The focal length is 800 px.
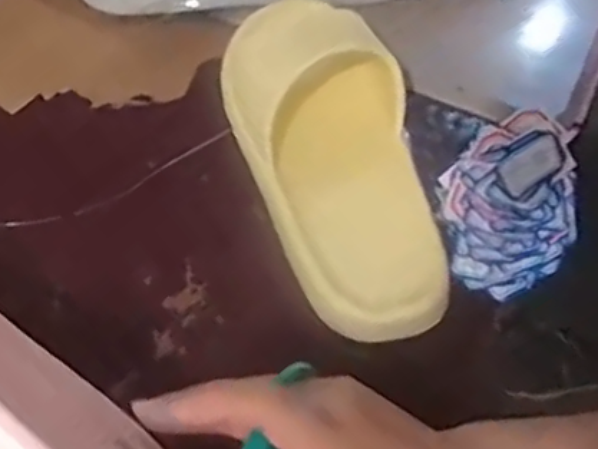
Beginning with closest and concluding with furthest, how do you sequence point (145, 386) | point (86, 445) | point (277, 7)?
point (86, 445), point (145, 386), point (277, 7)

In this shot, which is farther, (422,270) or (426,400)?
(426,400)

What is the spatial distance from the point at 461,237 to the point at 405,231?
3.3 cm

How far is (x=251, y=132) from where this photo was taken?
0.485 metres

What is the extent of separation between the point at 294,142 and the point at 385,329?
0.385ft

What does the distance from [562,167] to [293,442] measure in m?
0.221

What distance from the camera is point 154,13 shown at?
21.99 inches

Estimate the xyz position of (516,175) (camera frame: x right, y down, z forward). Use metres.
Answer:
(0.113, -0.026, 0.430)

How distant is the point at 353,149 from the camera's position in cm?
46.5

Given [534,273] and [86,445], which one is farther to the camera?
[534,273]

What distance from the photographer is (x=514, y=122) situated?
442 millimetres

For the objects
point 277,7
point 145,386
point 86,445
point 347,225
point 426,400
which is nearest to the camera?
point 86,445

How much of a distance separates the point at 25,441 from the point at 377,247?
8.78 inches

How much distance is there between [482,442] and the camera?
0.362m

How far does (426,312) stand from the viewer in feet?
1.420

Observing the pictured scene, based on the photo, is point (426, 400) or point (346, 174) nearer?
point (346, 174)

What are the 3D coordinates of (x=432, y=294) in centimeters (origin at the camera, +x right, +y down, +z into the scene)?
(7.0, 3.7, 43.7)

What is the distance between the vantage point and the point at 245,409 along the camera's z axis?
30.8 cm

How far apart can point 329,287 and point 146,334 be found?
0.339 ft

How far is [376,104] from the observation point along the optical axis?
46.9cm

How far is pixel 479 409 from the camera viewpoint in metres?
1.231

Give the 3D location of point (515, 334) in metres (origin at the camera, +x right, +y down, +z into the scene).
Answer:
(0.323, 0.165, 1.254)

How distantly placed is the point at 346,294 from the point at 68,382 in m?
0.148
